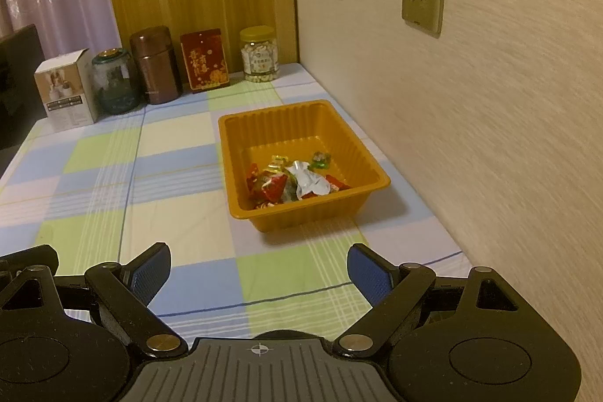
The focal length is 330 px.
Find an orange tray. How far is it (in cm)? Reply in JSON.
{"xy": [297, 129], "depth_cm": 62.4}
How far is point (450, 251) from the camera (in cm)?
38.4
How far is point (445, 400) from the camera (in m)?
0.038
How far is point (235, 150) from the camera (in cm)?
57.9
